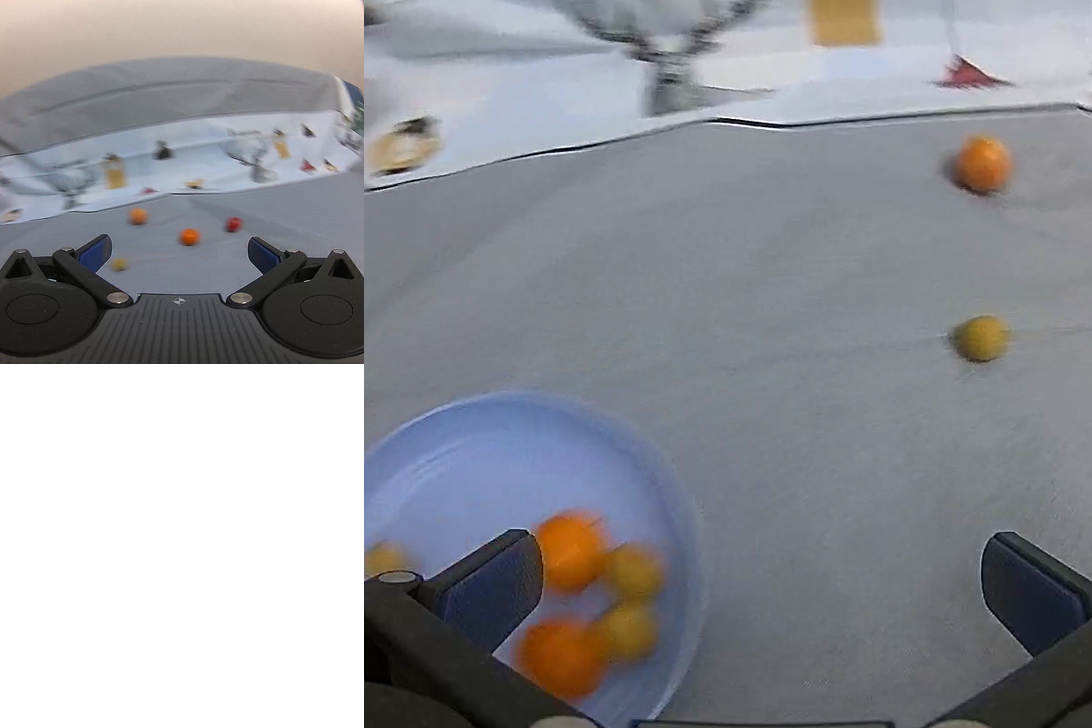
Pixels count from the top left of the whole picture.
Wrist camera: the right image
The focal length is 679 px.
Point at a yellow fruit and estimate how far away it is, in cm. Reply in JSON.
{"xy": [982, 337], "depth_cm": 36.9}
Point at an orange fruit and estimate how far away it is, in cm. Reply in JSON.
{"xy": [984, 164], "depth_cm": 43.6}
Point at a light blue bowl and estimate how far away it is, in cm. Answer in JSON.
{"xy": [423, 458], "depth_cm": 31.7}
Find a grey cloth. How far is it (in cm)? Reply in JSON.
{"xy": [786, 312], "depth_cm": 39.6}
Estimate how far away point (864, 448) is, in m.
0.34
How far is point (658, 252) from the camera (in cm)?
42.2
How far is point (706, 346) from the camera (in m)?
0.38
